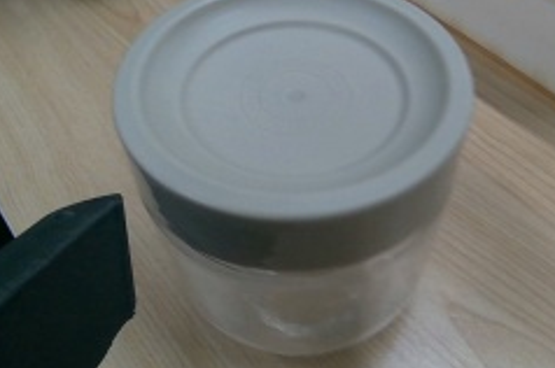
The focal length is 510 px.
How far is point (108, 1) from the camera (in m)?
0.279
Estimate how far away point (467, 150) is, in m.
0.214
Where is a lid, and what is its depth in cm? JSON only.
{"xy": [297, 82], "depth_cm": 11.8}
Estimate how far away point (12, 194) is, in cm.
19.7
